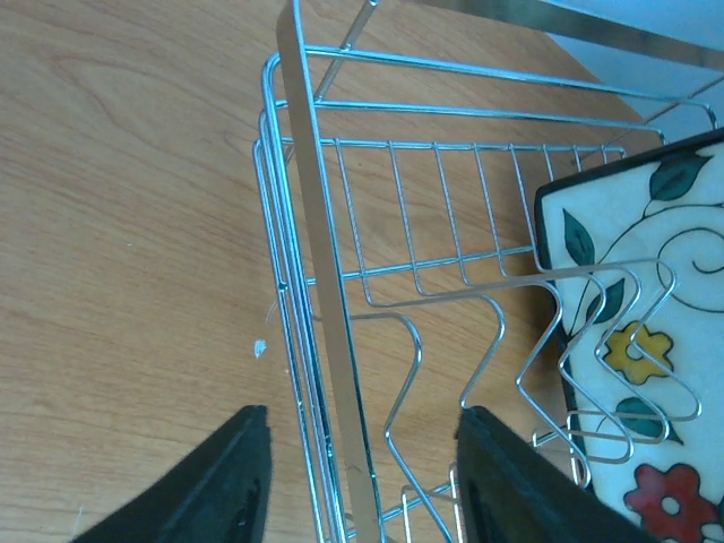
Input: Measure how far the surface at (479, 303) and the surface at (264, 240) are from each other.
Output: ~5.4 in
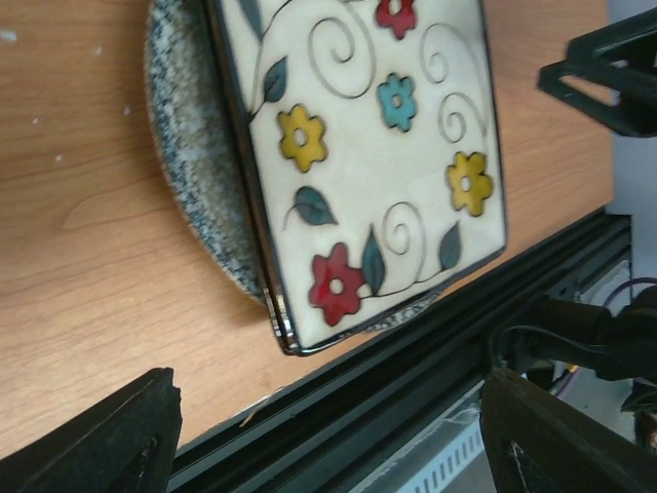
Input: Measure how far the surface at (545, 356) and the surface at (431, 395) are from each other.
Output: ~6.0 in
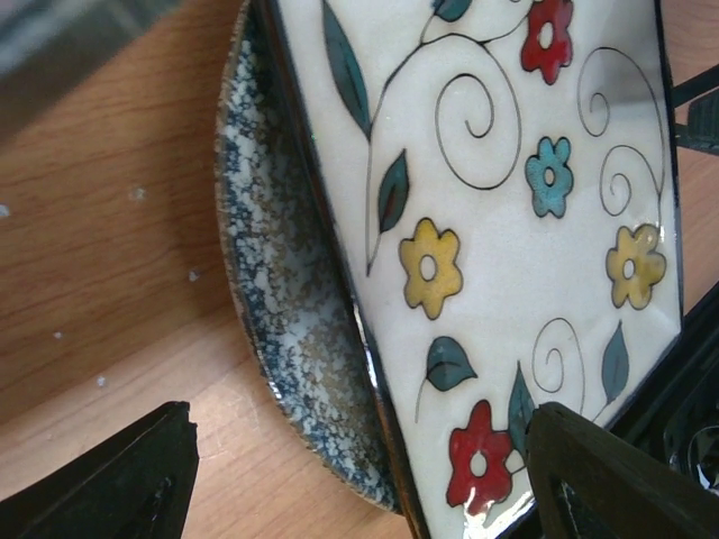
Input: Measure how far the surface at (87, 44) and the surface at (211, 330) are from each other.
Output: ~3.3 in
